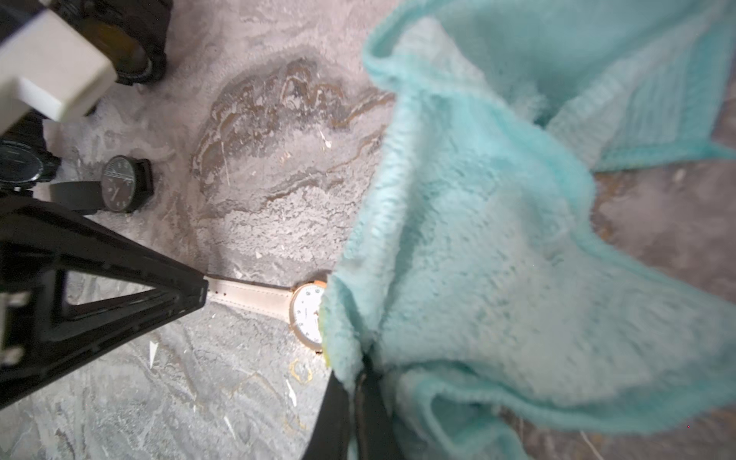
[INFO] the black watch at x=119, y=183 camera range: 19.3 cm
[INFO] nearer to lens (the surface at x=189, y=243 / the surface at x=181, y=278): the surface at x=181, y=278
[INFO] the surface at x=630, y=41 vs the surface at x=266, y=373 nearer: the surface at x=630, y=41
